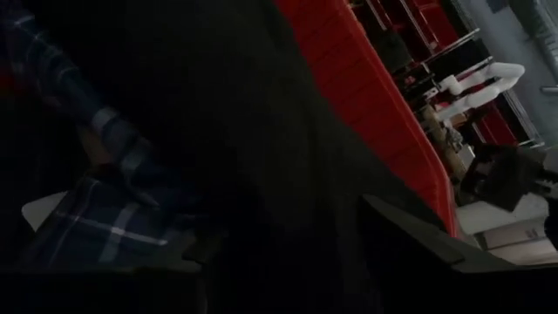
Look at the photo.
Work out how far the spot at pixel <405, 116> is from the camera's viewpoint. Answer in a sentence.
It's about 35.2cm away.
Determine whether the spot at pixel <427, 157> is positioned at a distance of less than 60cm from the camera. (yes/no)
yes
Find the distance between the spot at pixel <396, 45> and the camera. Tell me briefly.
Maybe 317.6cm.
what is distance of the spot at pixel <320, 45> to the camera
Answer in a sentence.
It's roughly 37.1cm from the lens.
